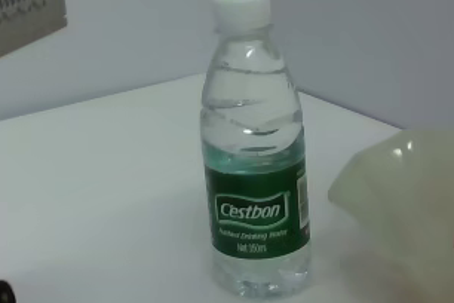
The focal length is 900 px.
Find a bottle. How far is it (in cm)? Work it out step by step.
Location: (249, 119)
Edge pixels: (203, 147), (304, 141)
Span in pixels = √((304 - 203)² + (147 - 141)²) = 101 px
Physical span ≈ 5.8 cm
Depth = focal length × physical span / span in pixels = 900 × 5.8 / 101 = 51.7 cm
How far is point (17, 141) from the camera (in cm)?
86.3
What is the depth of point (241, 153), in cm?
50.4
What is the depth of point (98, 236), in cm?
64.4
